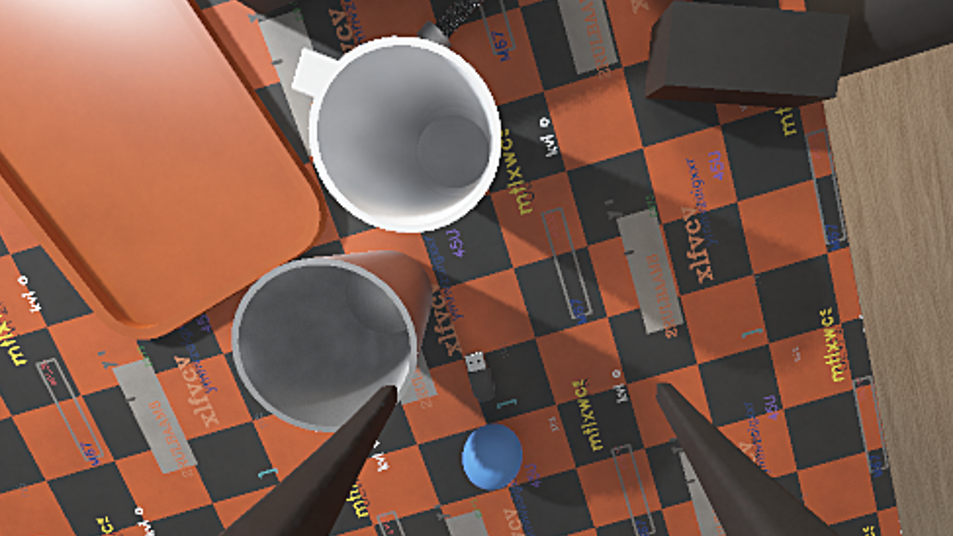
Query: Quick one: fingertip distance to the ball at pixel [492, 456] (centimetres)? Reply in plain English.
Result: Straight-line range from the fingertips to the ball at pixel [492, 456]: 17.1 centimetres.
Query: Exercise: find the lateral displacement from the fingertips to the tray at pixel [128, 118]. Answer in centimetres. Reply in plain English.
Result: For the fingers to line up with the tray at pixel [128, 118], the hand should shift 24.7 centimetres left.
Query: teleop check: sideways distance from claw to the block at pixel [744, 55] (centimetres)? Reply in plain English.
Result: The lateral move that lines the hand up with the block at pixel [744, 55] is 11.8 centimetres right.
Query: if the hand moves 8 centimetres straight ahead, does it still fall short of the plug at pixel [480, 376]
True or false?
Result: true
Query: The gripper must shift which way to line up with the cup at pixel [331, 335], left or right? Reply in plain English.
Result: To bring the tool in line with the cup at pixel [331, 335], nudge it left.
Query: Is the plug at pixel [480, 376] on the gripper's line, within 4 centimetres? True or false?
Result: false
